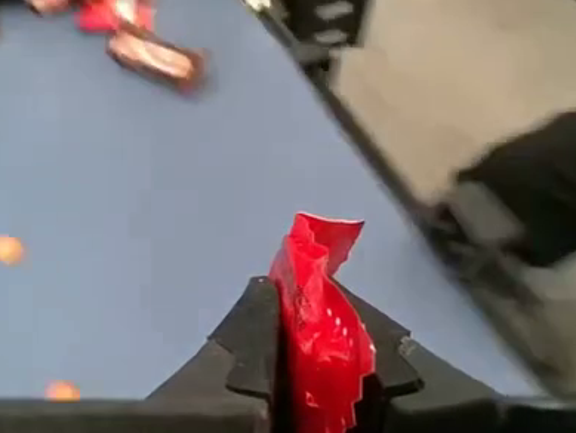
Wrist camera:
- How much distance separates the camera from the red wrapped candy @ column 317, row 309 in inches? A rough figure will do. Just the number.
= 3
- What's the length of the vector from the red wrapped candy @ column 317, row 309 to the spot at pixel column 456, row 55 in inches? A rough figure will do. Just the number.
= 74
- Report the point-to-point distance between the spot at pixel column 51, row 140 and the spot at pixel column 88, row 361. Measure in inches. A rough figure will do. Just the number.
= 7
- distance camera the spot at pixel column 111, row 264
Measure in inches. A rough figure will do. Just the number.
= 12
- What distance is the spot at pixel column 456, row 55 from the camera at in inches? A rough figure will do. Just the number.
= 69
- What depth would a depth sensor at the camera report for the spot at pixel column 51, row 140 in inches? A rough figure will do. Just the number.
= 15
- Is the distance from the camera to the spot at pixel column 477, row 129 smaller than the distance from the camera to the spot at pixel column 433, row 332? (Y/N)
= N
